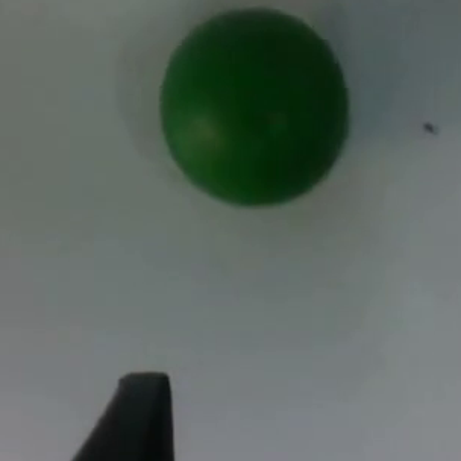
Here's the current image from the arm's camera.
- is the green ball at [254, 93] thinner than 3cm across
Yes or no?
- No.
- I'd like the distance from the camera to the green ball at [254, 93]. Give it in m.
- 0.196m.
